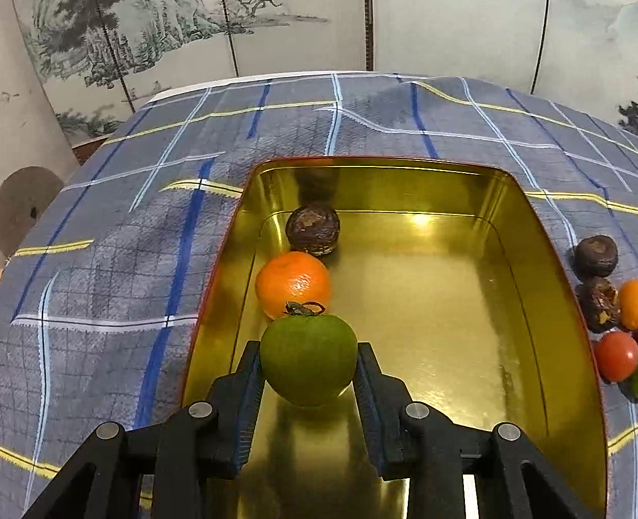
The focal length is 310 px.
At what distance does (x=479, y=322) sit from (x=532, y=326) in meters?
0.035

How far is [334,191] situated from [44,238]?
1.018 feet

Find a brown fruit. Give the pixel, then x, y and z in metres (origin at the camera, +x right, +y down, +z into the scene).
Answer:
(312, 230), at (-0.004, -0.017, 0.190)

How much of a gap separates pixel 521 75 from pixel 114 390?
3.420 feet

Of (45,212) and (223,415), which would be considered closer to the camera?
(223,415)

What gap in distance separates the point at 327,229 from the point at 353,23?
756 mm

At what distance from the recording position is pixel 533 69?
61.1cm

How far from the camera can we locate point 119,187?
283mm

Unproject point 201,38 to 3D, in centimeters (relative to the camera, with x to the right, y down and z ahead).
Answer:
(-39.2, -76.4, 82.2)

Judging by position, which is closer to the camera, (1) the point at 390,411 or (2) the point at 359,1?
(1) the point at 390,411

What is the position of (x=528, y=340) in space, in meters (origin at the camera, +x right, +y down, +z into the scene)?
(0.126, 0.047, 0.153)

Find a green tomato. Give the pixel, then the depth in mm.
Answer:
(310, 362), 98 mm

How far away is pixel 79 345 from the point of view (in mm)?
163

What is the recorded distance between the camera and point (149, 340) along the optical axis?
6.47 inches

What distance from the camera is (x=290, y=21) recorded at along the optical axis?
0.710m

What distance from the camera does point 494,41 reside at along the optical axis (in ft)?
1.924

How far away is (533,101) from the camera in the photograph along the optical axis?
1.329ft

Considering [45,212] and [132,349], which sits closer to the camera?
[132,349]

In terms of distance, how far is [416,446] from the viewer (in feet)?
0.209

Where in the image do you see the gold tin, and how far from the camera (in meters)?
(556, 332), 0.127 meters
